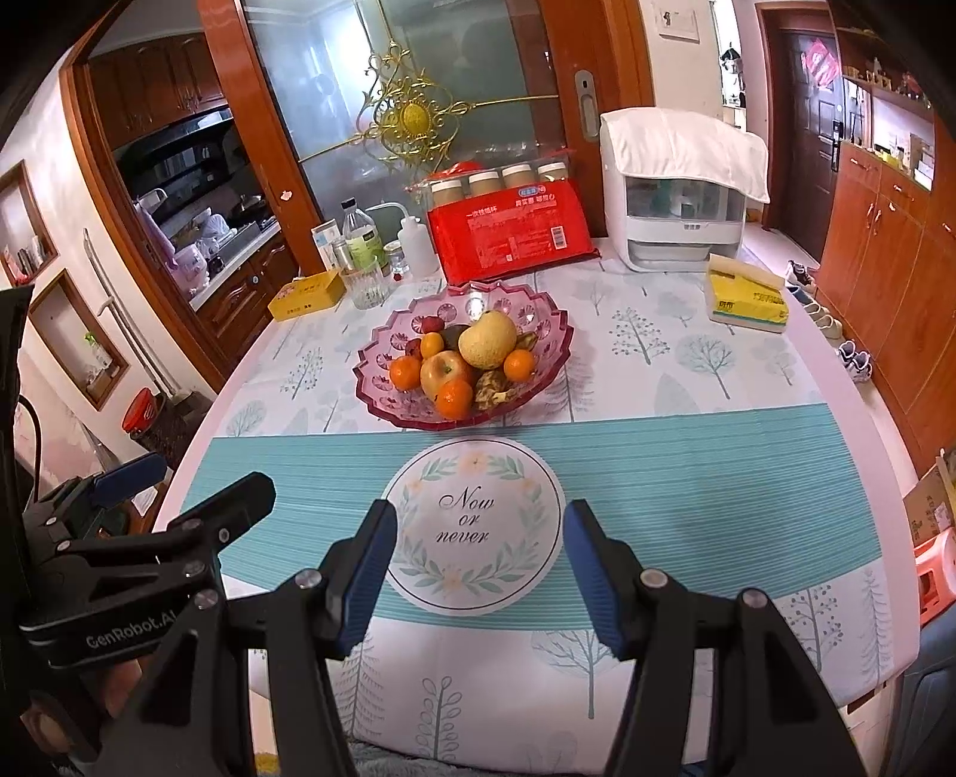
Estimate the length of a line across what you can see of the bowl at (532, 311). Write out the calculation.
Real size ≈ 27.2 cm
Opposite edges: (358, 396), (566, 315)
Size in the image = √((566 − 358)² + (396 − 315)²) = 223 px
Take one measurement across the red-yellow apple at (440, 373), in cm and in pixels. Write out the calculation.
Real size ≈ 5.9 cm
Opposite edges: (421, 385), (464, 360)
Size in the image = √((464 − 421)² + (385 − 360)²) = 50 px
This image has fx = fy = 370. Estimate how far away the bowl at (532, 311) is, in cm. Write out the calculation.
Distance = focal length × real size ÷ size in the image = 370 × 27.2 ÷ 223 = 45.1 cm
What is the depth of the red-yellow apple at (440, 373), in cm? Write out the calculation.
Distance = focal length × real size ÷ size in the image = 370 × 5.9 ÷ 50 = 43.7 cm
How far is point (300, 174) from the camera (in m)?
0.655
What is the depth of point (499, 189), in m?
0.565
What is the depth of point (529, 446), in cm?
40.6
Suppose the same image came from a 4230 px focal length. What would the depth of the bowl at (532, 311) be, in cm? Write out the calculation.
Distance = focal length × real size ÷ size in the image = 4230 × 27.2 ÷ 223 = 515.9 cm
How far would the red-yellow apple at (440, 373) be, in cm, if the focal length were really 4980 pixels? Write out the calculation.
Distance = focal length × real size ÷ size in the image = 4980 × 5.9 ÷ 50 = 587.6 cm
